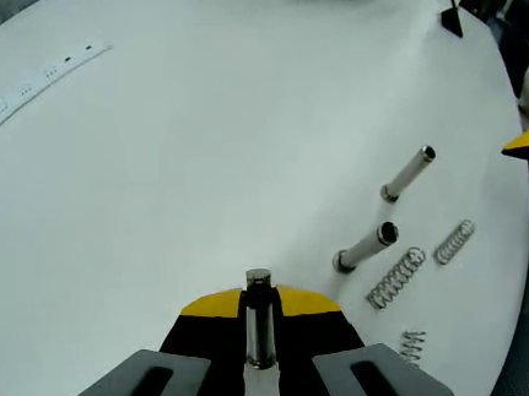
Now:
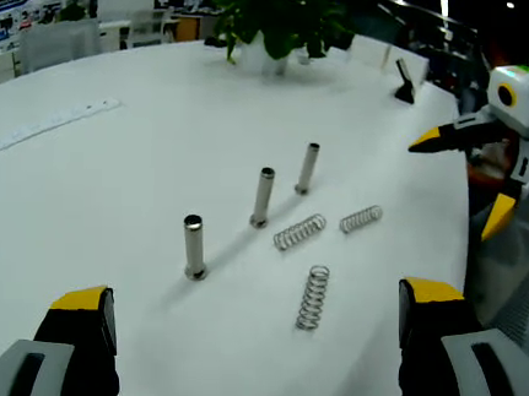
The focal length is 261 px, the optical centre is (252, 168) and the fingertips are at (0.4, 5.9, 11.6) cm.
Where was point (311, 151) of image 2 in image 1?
[420, 158]
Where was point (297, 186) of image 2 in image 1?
[386, 191]
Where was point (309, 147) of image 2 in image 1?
[420, 154]
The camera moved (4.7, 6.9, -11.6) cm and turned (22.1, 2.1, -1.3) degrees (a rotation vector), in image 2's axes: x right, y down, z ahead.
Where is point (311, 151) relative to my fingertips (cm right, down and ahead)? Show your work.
Match in image 1: (420, 158)
Lens distortion: significant, but it mostly cancels in the depth
With the camera's turn undone = (420, 158) rotated by (-22.1, -2.1, 1.3) degrees = (416, 266)
Parallax in y = 266 - 151 = 115 px
Pixels from centre = 266 - 168 = 98 px
Depth = (focal length × move down - pixels from centre × move ahead) / parallax = (261 × 6.9 - 98 × (-11.6)) / 115 = (1800.9 - (-1136.8)) / 115 = 2937.7 / 115 = 25.5 cm
Right of the camera = (x - centre x) × depth / focal length = (311 - 252) × 25.5 / 261 = 5.8 cm
Down from the camera = (y - centre y) × depth / focal length = (151 - 168) × 25.5 / 261 = -1.7 cm
Offset = (right, down, depth) - fingertips = (5.8, -1.7, 25.5) - (0.4, 5.9, 11.6) = (5.4, -7.6, 13.9) cm
Between the fingers? no
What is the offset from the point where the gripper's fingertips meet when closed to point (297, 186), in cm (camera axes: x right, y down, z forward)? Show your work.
Match in image 1: (386, 191)
Lens distortion: significant, but it mostly cancels in the depth
With the camera's turn undone = (386, 191) rotated by (-22.1, -2.1, 1.3) degrees = (387, 304)
Parallax in y = 304 - 186 = 118 px
Pixels from centre = 304 - 168 = 136 px
Depth = (focal length × move down - pixels from centre × move ahead) / parallax = (261 × 6.9 - 136 × (-11.6)) / 118 = (1800.9 - (-1577.6)) / 118 = 3378.5 / 118 = 28.6 cm
Right of the camera = (x - centre x) × depth / focal length = (297 - 252) × 28.6 / 261 = 4.9 cm
Down from the camera = (y - centre y) × depth / focal length = (186 - 168) × 28.6 / 261 = 2.0 cm
Offset = (right, down, depth) - fingertips = (4.9, 2.0, 28.6) - (0.4, 5.9, 11.6) = (4.5, -3.9, 17.0) cm
Between the fingers? no
